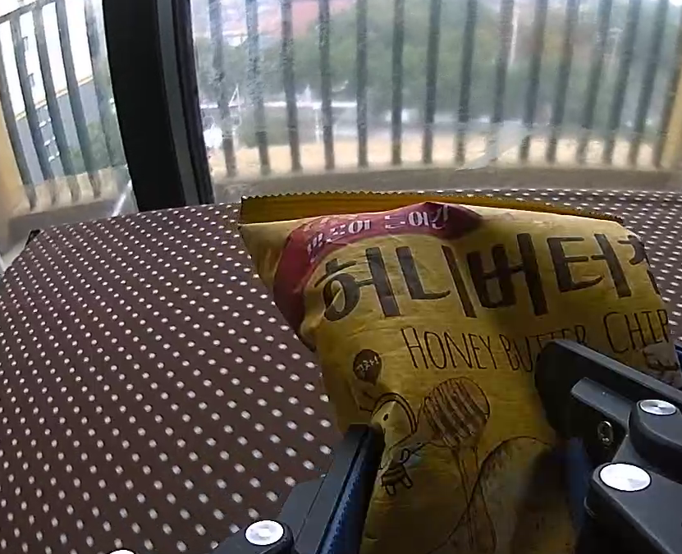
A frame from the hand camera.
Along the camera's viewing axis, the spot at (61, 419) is 10 inches out.
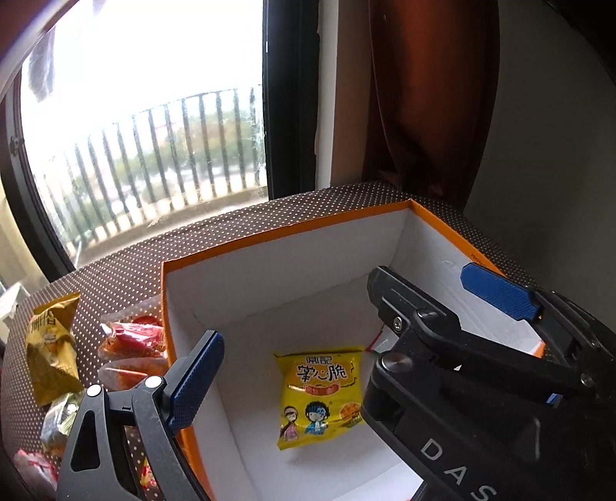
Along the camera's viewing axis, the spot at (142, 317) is 10 inches out.
